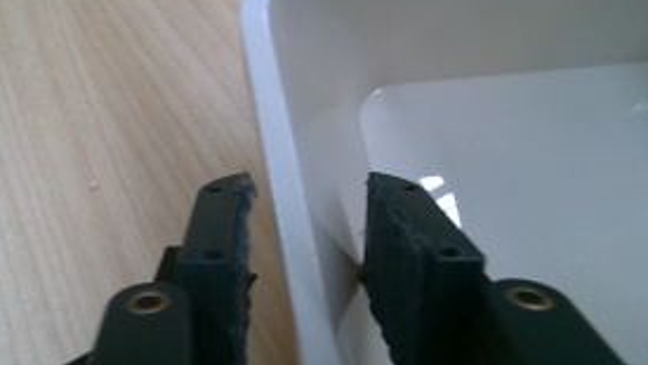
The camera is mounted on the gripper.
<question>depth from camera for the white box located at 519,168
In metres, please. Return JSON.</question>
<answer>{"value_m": 0.175}</answer>
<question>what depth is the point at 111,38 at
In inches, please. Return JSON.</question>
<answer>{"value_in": 6.2}</answer>
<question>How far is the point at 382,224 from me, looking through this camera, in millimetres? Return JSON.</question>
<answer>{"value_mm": 89}</answer>
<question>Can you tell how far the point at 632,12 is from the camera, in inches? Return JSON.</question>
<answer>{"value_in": 6.9}</answer>
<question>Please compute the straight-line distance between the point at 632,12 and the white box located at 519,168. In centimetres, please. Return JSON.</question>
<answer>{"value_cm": 6.1}</answer>
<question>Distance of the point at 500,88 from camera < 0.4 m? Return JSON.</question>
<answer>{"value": true}</answer>
